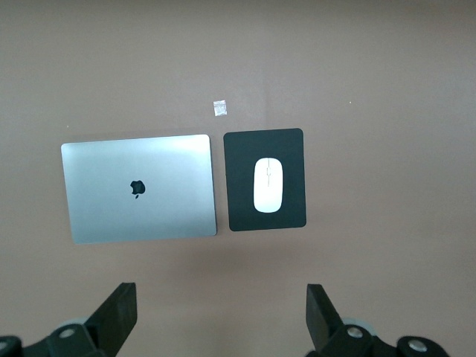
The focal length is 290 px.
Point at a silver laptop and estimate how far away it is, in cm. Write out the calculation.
Position in the image: (134, 189)
Endpoints: (67, 194), (212, 184)
Size in pixels = √((212 − 67)² + (194 − 184)²) = 145 px
True size ≈ 30.4 cm
Depth = focal length × true size / size in pixels = 290 × 30.4 / 145 = 60.8 cm
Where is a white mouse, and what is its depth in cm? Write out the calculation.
Position in the image: (268, 167)
Endpoints: (268, 158), (268, 212)
Size in pixels = 212 − 158 = 54 px
True size ≈ 11.4 cm
Depth = focal length × true size / size in pixels = 290 × 11.4 / 54 = 61.2 cm
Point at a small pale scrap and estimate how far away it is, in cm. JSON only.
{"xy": [220, 105], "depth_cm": 58.4}
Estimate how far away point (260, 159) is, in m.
0.60
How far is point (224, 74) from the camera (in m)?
0.58
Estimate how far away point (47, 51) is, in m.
0.57
